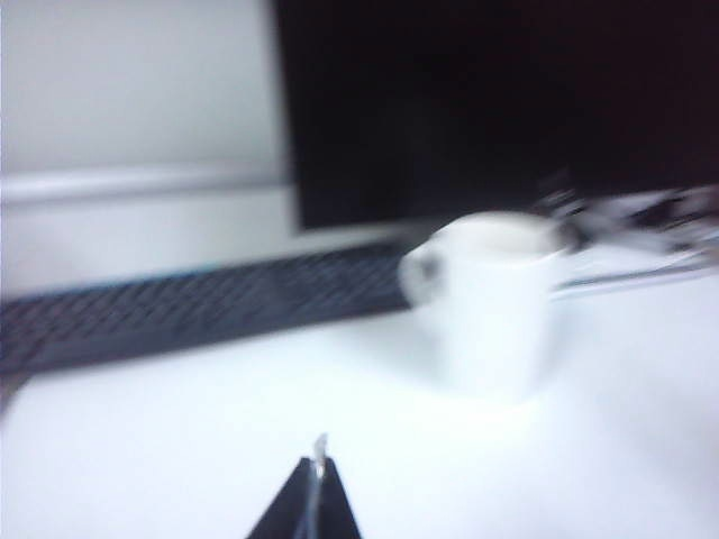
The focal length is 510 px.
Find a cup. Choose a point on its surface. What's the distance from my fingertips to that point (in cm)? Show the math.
Where the fingertips would meet: at (319, 475), depth ≈ 9.5 cm
Cup: at (480, 280), depth ≈ 32.5 cm
Forward = object depth − fingertip depth = 32.5 − 9.5 = 23.0 cm
Right of the fingertips ≈ 8.0 cm
Down from the fingertips ≈ -3.2 cm
Distance = √(forward² + right² + down²) = √(23.0² + 8.0² + (-3.2)²) = 24.6 cm
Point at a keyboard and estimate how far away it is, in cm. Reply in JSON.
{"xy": [98, 325], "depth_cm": 42.2}
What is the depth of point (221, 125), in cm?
59.5
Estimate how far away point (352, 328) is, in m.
0.462
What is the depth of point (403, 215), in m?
0.490
